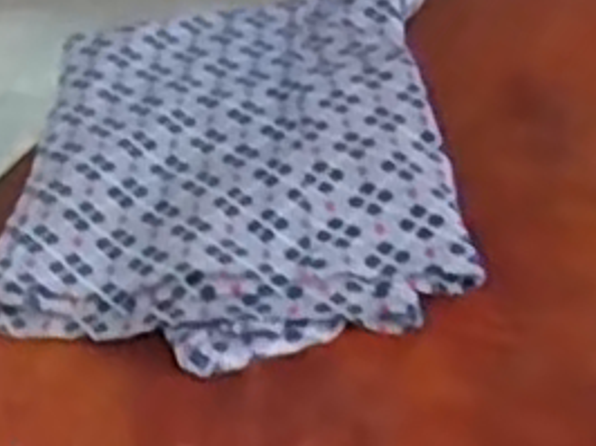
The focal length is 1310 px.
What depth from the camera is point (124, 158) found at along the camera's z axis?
31.83 inches

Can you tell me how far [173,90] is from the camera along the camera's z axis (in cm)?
86.9

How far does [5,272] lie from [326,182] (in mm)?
191

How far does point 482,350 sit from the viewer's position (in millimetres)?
700

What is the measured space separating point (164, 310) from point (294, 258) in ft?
0.254

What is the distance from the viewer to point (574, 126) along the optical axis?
2.874 ft

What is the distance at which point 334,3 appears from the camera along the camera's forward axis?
3.115ft

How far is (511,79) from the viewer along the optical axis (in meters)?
0.919

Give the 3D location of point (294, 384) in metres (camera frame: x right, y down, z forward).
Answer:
(-0.002, 0.084, 0.693)

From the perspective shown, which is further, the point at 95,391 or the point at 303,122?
the point at 303,122

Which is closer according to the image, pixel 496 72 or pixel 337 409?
pixel 337 409

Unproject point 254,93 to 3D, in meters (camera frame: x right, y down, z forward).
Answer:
(-0.028, -0.084, 0.849)

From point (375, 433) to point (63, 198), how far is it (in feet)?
0.813

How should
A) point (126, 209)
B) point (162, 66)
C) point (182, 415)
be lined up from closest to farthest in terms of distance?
point (182, 415), point (126, 209), point (162, 66)

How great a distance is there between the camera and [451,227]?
74.2cm

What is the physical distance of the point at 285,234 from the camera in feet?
2.438

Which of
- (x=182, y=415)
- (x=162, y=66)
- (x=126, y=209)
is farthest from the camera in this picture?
(x=162, y=66)

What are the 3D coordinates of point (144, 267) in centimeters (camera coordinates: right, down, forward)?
(-8.6, 2.5, 73.5)

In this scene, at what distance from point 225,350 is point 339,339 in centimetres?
6.2

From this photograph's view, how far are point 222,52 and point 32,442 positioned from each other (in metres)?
0.344

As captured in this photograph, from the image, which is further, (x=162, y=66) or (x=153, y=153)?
(x=162, y=66)

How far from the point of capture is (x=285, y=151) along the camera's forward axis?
794mm

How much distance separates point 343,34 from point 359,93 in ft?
0.302
